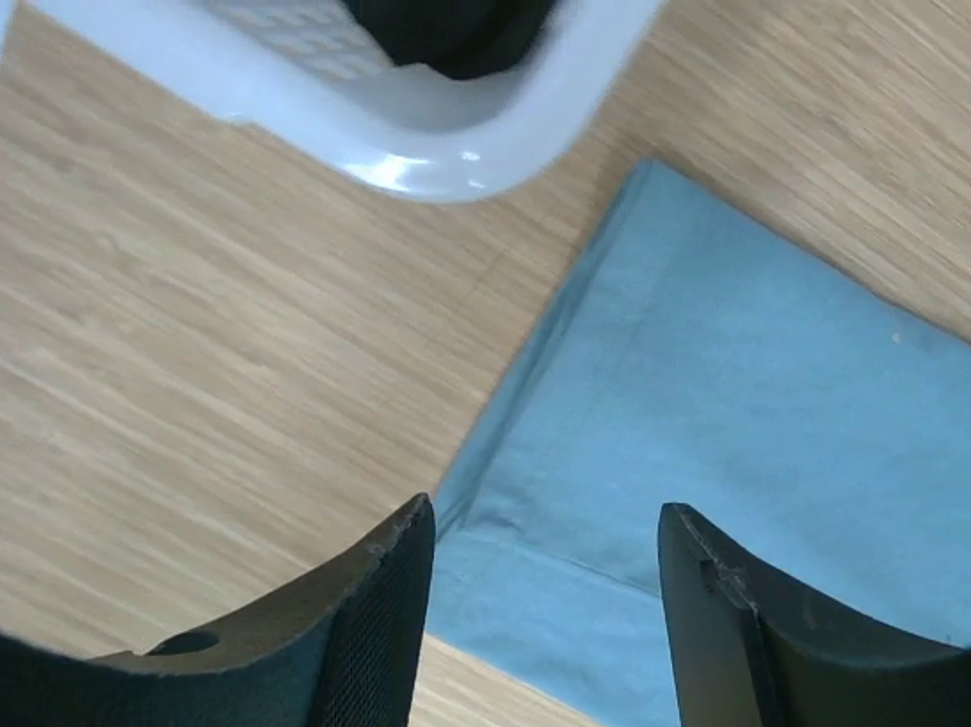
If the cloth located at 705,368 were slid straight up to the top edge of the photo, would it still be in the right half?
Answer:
yes
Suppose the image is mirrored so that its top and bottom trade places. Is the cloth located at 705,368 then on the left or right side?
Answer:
right
